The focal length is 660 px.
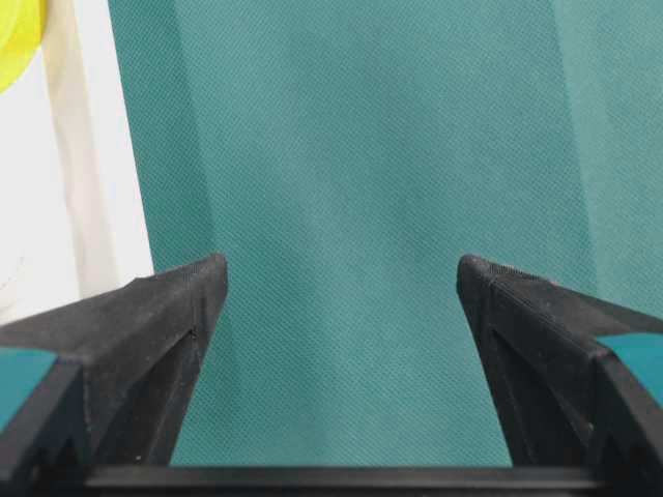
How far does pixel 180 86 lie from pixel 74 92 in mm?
39

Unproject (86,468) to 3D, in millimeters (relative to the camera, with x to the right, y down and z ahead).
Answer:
(-35, 34, 98)

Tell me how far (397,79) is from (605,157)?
0.07 metres

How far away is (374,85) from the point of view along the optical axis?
0.23 meters

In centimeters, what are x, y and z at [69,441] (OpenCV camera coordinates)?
(-3.6, 2.8, 9.3)

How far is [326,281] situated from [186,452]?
0.08 metres

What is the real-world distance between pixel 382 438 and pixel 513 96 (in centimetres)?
12.3

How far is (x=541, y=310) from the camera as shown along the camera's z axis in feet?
0.37

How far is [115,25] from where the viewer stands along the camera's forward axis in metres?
0.24

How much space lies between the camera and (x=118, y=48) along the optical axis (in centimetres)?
23.6

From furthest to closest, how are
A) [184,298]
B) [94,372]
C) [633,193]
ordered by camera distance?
[633,193], [184,298], [94,372]

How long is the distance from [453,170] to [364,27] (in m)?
0.06

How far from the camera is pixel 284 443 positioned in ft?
0.73

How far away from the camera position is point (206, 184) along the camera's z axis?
23.0 centimetres

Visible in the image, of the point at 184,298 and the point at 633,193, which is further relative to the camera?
the point at 633,193

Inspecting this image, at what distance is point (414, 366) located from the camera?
219 millimetres

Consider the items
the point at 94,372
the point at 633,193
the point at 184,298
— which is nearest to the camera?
the point at 94,372

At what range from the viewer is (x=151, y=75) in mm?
234

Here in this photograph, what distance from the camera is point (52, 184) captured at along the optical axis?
231 mm

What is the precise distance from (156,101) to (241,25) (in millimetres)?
40

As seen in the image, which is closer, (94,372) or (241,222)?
(94,372)

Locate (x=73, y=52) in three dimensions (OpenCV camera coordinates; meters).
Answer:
(-0.089, -0.069, 0.236)

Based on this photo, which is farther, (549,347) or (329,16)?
(329,16)
